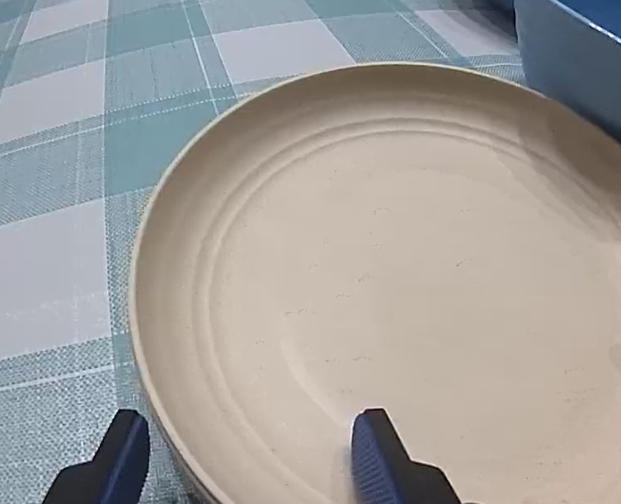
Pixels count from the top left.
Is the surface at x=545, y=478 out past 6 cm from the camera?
Yes
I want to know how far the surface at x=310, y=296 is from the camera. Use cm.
16.4
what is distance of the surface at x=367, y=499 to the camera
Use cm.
10.6
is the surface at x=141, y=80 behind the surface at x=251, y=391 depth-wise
Yes
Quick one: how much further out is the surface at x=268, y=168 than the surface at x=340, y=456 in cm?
5.7
